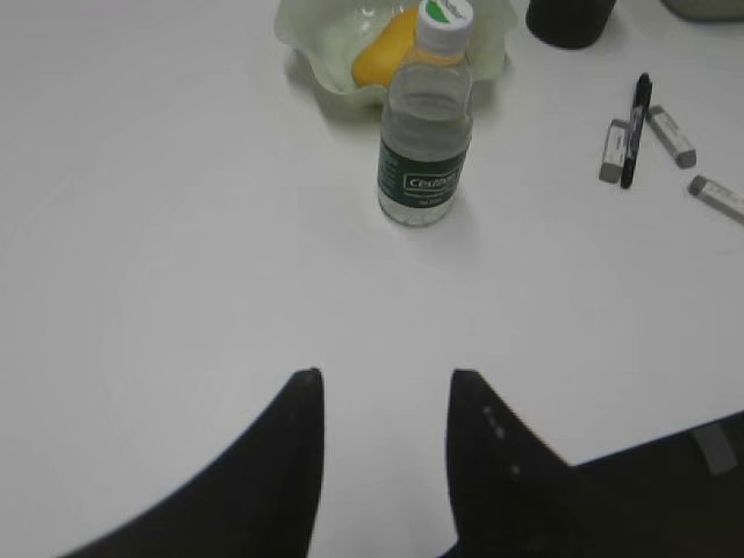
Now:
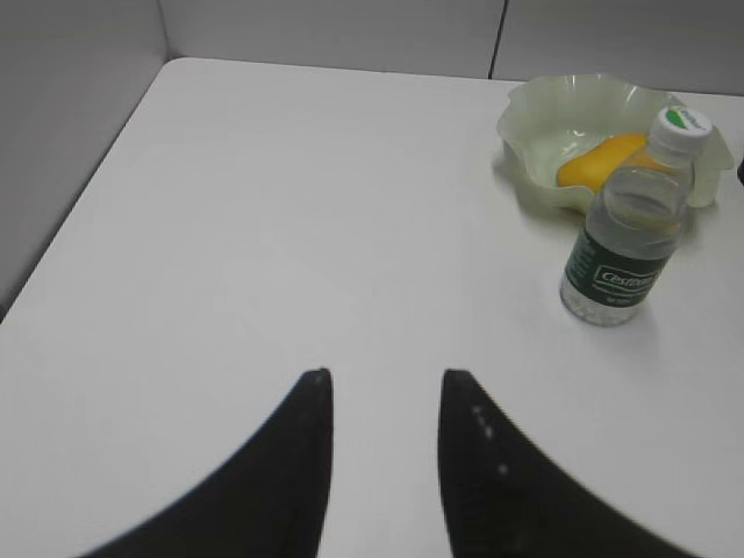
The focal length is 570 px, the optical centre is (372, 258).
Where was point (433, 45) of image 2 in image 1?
out of view
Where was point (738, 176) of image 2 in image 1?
[528, 25]
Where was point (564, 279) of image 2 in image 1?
[379, 189]
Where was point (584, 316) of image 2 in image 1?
[405, 221]
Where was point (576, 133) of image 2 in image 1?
[364, 12]
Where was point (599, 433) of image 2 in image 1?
[436, 335]
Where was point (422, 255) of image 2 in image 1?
[230, 197]
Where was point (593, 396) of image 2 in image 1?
[426, 301]
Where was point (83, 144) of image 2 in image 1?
out of view
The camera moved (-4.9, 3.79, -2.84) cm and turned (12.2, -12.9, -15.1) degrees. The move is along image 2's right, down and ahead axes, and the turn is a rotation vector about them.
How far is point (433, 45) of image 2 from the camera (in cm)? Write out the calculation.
Same point in image 1: out of view, so can't triangulate
Estimated depth: about 68.3 cm
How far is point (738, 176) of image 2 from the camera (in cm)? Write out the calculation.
Same point in image 1: (528, 25)
Lens distortion: small
With the camera's turn undone = (528, 25) rotated by (-12.2, 12.9, 15.1) degrees = (707, 207)
Disparity in x = 707 - 738 = -31 px
Pixels from centre = 707 - 372 = 335 px
Depth = (focal length * move right - pixels from centre * move ahead) / disparity = (570 * (-4.9) - 335 * (-2.84)) / (-31) = (-2793 - (-951.4)) / (-31) = -1841.6 / (-31) = 59.4 cm
